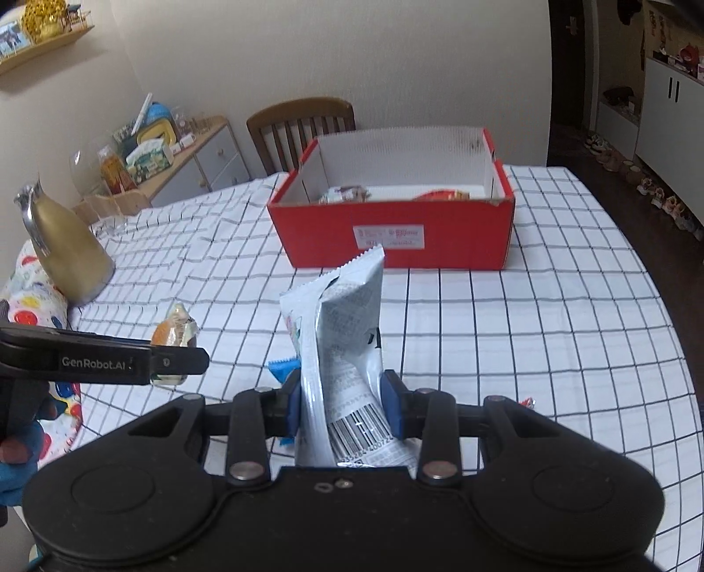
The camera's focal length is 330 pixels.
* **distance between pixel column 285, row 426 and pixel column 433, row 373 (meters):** 0.240
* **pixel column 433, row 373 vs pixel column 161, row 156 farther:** pixel column 161, row 156
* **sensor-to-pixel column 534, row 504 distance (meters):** 0.043
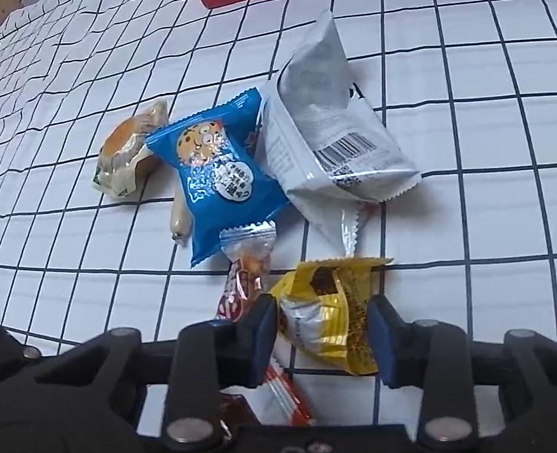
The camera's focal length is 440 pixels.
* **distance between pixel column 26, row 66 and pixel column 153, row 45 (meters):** 0.261
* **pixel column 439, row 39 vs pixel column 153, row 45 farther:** pixel column 153, row 45
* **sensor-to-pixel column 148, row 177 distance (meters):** 0.277
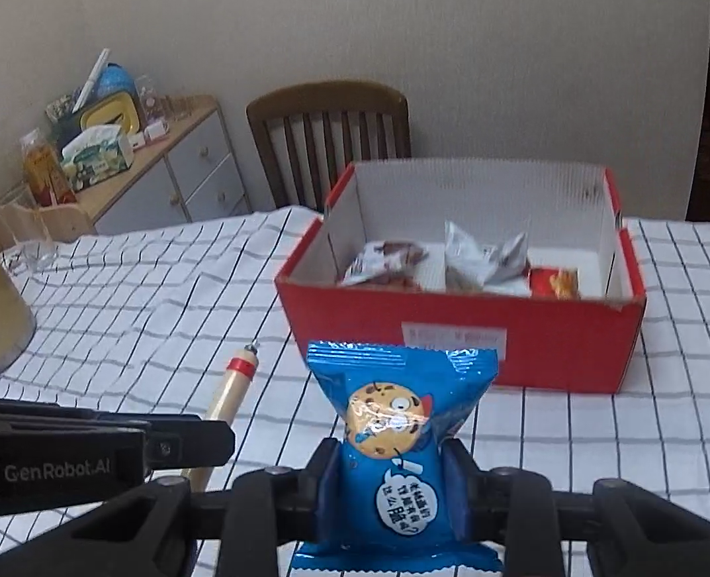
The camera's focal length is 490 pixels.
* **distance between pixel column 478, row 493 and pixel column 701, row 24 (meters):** 1.302
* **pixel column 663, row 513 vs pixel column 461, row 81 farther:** pixel column 461, row 81
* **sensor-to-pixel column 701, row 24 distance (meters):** 0.848
